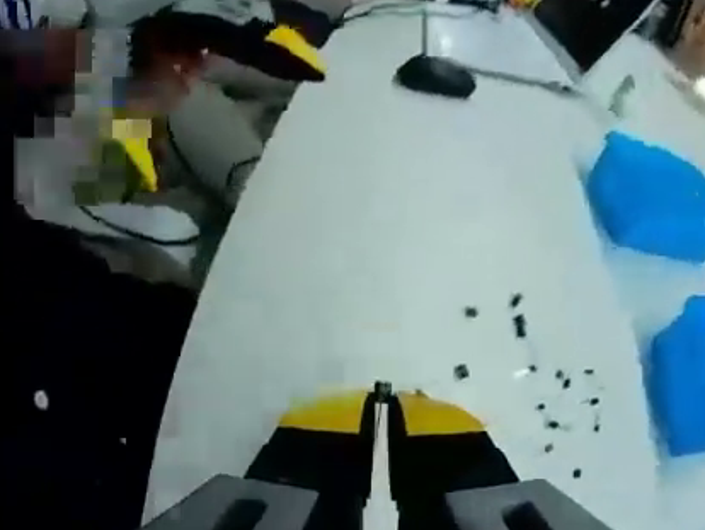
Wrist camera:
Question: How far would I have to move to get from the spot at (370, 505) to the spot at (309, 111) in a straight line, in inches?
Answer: 13.9 inches

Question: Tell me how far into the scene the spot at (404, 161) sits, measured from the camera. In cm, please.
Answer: 31.3 centimetres

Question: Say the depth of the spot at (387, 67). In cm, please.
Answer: 42.3 centimetres

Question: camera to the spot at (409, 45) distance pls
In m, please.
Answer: 0.477 metres

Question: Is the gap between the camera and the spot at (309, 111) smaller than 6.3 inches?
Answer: nope

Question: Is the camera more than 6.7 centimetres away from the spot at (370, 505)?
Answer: yep

